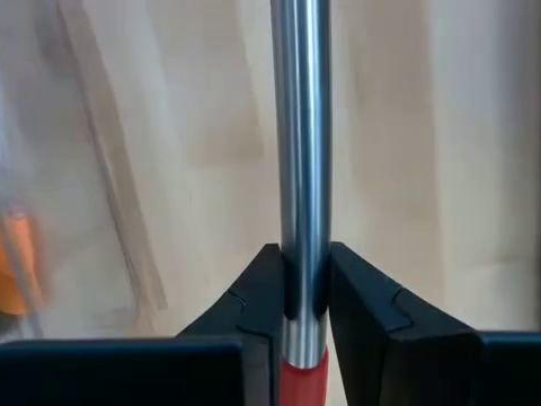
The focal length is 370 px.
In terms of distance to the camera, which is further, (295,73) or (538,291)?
(538,291)

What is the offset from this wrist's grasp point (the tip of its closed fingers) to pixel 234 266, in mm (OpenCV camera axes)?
(-33, 19, 108)

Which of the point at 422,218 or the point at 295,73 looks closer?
the point at 295,73

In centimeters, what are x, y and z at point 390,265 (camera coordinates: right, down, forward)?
(6.9, 3.6, 21.0)

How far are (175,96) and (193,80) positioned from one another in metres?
0.013

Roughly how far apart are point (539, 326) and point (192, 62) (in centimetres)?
24.6

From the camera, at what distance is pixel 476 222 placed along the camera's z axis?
199 mm

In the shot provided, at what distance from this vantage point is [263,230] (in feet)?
0.688

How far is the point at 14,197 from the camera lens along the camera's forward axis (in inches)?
8.46

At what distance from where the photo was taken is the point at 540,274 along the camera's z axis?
0.204 meters

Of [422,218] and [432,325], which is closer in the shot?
[432,325]

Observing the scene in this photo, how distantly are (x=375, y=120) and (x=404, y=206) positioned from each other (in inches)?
1.96

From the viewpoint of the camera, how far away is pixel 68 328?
9.34 inches

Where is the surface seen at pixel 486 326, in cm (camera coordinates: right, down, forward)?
(12.8, 7.3, 21.6)

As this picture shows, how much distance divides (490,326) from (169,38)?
0.792 ft

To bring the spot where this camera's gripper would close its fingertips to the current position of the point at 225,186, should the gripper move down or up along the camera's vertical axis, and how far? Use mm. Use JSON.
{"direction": "up", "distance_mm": 27}

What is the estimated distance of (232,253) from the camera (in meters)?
0.215

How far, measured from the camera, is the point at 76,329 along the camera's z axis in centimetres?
23.7

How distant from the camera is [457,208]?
198 millimetres

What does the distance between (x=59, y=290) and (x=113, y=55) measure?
0.477 feet

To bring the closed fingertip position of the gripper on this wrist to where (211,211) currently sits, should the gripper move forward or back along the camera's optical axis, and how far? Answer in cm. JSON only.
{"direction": "forward", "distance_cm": 10.0}

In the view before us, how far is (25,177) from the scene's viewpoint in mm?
211

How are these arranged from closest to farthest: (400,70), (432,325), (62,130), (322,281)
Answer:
1. (432,325)
2. (322,281)
3. (400,70)
4. (62,130)

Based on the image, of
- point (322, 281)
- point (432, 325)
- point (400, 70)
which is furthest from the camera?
point (400, 70)

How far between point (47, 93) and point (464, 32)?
0.216 m

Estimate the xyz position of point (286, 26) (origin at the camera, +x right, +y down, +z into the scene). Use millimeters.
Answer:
(4, -38, 80)

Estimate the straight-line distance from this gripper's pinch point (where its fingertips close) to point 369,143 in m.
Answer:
0.104
